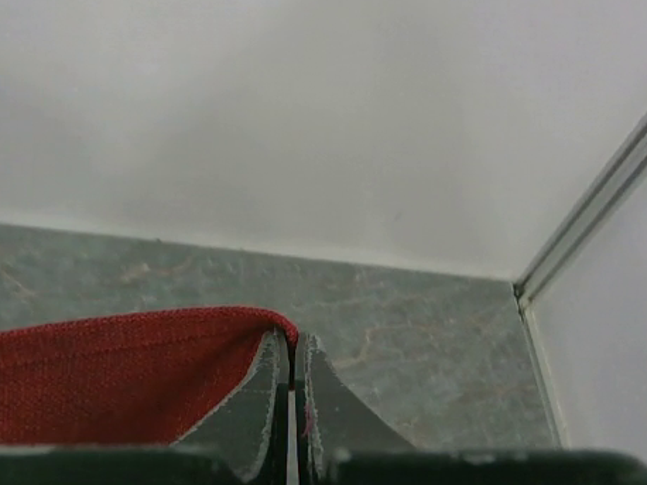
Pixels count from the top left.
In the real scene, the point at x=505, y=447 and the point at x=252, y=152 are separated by 0.429 m, point to point.
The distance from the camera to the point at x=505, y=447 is 0.604 m.
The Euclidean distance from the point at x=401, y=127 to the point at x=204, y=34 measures 0.221 m.
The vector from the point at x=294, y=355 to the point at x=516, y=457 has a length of 0.093 m.
